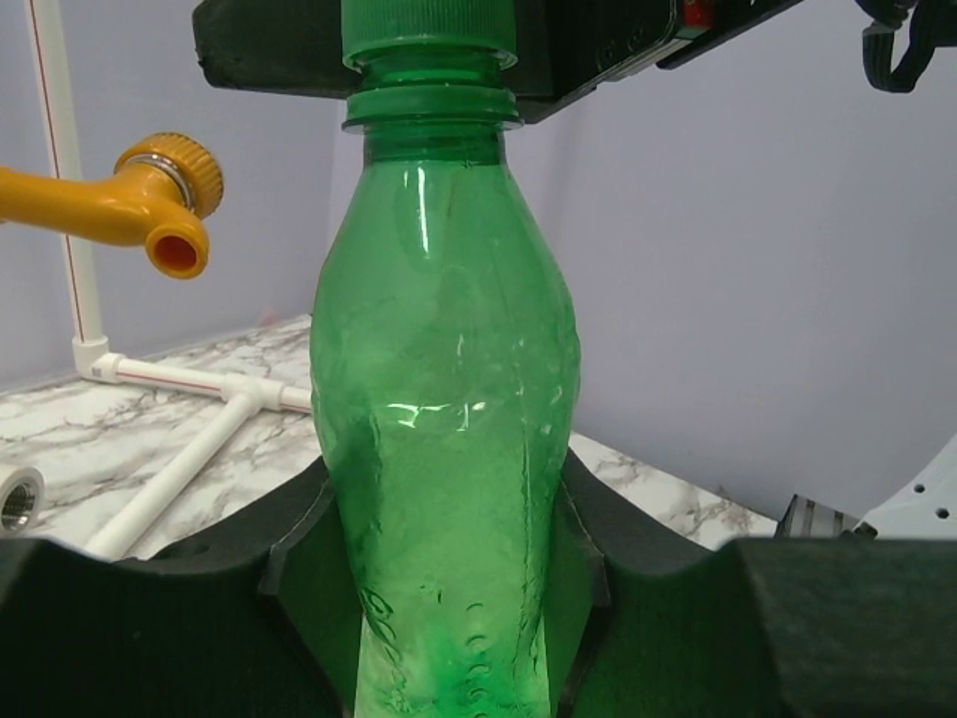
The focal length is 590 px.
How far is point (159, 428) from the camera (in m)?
0.60
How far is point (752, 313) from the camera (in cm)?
63.8
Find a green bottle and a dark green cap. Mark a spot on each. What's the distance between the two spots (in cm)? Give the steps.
Green bottle: at (446, 340), depth ≈ 9.3 cm
Dark green cap: at (374, 23), depth ≈ 9.0 cm
Gap in the image plane ≈ 5.0 cm
Depth gap = 9.3 − 9.0 = 0.3 cm
Straight-line distance = √(gap in the image plane² + depth gap²) = √(5.0² + 0.3²) = 5.0 cm
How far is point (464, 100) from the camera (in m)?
0.09
